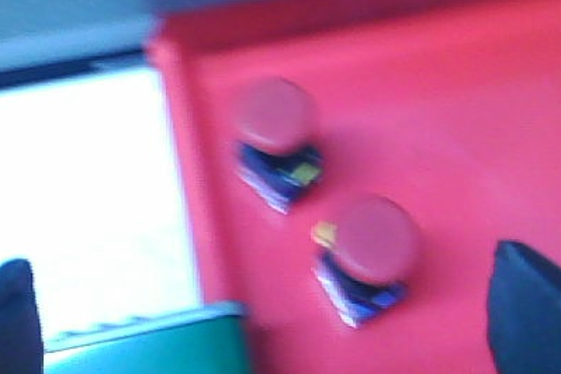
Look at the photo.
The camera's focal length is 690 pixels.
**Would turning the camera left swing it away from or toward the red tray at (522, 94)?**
Away from

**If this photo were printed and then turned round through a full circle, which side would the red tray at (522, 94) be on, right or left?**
Right

